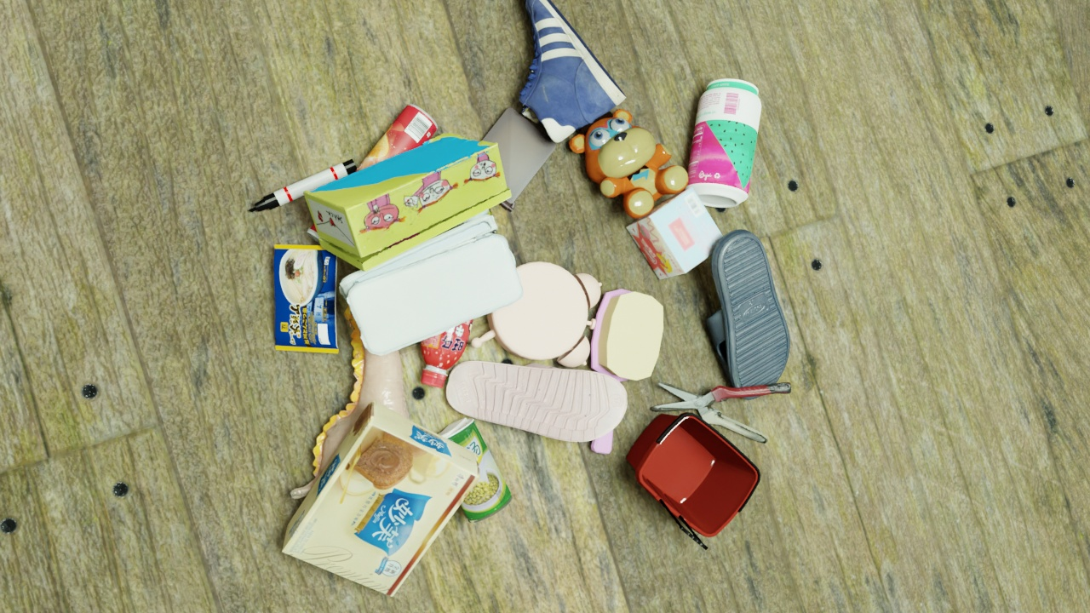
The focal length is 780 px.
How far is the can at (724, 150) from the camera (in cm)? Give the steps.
Opposite edges: (733, 79), (713, 207)
True span ≈ 18.5 cm
Apparent span = √((733 − 713)² + (207 − 79)²) = 130 px
Distance = focal length × true span ÷ apparent span = 780 × 18.5 ÷ 130 = 111.0 cm
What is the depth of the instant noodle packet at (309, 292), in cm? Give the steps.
Opposite edges: (304, 245), (306, 351)
True span ≈ 13.4 cm
Apparent span = √((306 − 304)² + (351 − 245)²) = 106 px
Distance = focal length × true span ÷ apparent span = 780 × 13.4 ÷ 106 = 98.6 cm
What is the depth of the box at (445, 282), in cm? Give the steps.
Opposite edges: (357, 326), (514, 257)
True span ≈ 21.3 cm
Apparent span = √((514 − 357)² + (326 − 257)²) = 171 px
Distance = focal length × true span ÷ apparent span = 780 × 21.3 ÷ 171 = 97.2 cm
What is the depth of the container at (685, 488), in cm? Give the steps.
Opposite edges: (643, 429), (736, 515)
True span ≈ 16.4 cm
Apparent span = √((736 − 643)² + (515 − 429)²) = 127 px
Distance = focal length × true span ÷ apparent span = 780 × 16.4 ÷ 127 = 100.7 cm
